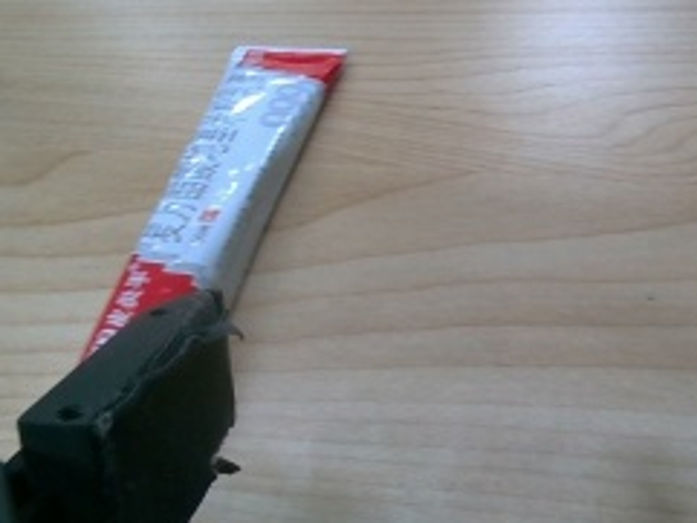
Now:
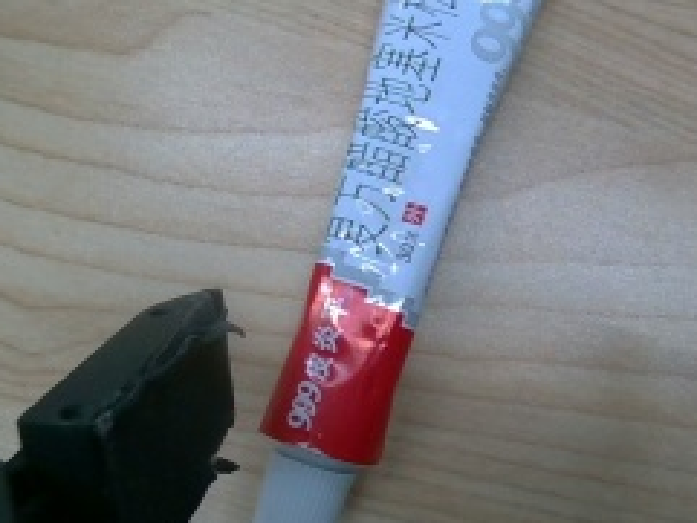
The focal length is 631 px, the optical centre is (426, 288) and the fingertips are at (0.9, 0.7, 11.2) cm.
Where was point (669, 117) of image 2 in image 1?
[428, 155]
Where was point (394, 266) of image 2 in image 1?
[190, 247]
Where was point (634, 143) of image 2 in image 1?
[403, 175]
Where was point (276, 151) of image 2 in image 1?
[127, 224]
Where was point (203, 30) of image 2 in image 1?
[83, 162]
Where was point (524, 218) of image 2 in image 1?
[321, 235]
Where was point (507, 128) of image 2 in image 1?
[306, 182]
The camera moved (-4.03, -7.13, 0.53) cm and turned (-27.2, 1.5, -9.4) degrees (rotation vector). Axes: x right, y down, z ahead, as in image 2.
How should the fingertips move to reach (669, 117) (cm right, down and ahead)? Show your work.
Match in image 1: (428, 155)
Lens distortion: small
Corrected for the turn = (428, 155) rotated by (27.2, -1.5, 9.4) degrees = (466, -222)
Disparity in y = -222 − 117 = -339 px
Pixels from centre = -222 − 288 = -510 px
Depth = (focal length × move down − pixels from centre × move ahead) ÷ disparity = (631 × (-7.13) − (-510) × 0.53) ÷ (-339) = (-4499.03 − (-270.3)) ÷ (-339) = -4228.73 ÷ (-339) = 12.5 cm
Right of the camera = (x − centre x) × depth ÷ focal length = (669 − 426) × 12.5 ÷ 631 = 4.8 cm
Down from the camera = (y − centre y) × depth ÷ focal length = (117 − 288) × 12.5 ÷ 631 = -3.4 cm
From the fingertips = (right, down, depth) − fingertips = (4.8, -3.4, 12.5) − (0.9, 0.7, 11.2) = (3.9, -4.1, 1.3) cm
Between the fingers? no
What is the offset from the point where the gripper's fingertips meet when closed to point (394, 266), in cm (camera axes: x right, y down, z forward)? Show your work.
Match in image 1: (190, 247)
Lens distortion: small
Corrected for the turn = (190, 247) rotated by (27.2, -1.5, 9.4) degrees = (165, -143)
Disparity in y = -143 − 266 = -409 px
Pixels from centre = -143 − 288 = -431 px
Depth = (focal length × move down − pixels from centre × move ahead) ÷ disparity = (631 × (-7.13) − (-431) × 0.53) ÷ (-409) = (-4499.03 − (-228.43)) ÷ (-409) = -4270.6 ÷ (-409) = 10.4 cm
Right of the camera = (x − centre x) × depth ÷ focal length = (394 − 426) × 10.4 ÷ 631 = -0.5 cm
Down from the camera = (y − centre y) × depth ÷ focal length = (266 − 288) × 10.4 ÷ 631 = -0.4 cm
From the fingertips = (right, down, depth) − fingertips = (-0.5, -0.4, 10.4) − (0.9, 0.7, 11.2) = (-1.4, -1.1, -0.8) cm
Between the fingers? maybe
